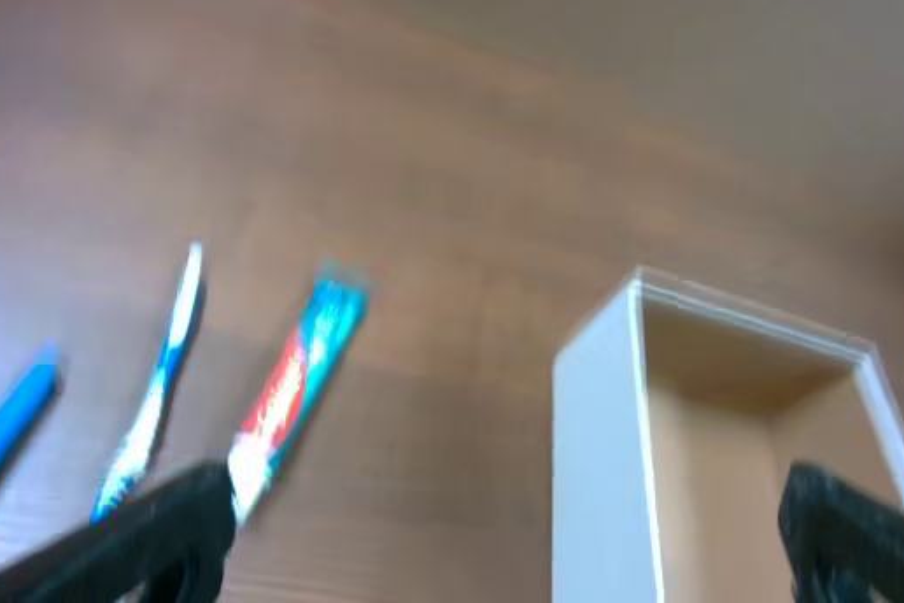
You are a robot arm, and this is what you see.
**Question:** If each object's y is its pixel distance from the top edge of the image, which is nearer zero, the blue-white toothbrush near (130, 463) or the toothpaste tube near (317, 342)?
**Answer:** the toothpaste tube

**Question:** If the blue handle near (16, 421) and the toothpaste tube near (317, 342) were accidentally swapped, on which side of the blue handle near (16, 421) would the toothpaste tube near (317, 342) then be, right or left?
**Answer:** left

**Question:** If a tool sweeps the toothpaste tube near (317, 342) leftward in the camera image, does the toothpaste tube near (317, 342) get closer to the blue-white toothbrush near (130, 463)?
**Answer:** yes

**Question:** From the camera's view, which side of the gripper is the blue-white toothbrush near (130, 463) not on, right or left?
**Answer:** right

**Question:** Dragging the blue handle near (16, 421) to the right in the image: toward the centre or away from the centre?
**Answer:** toward the centre

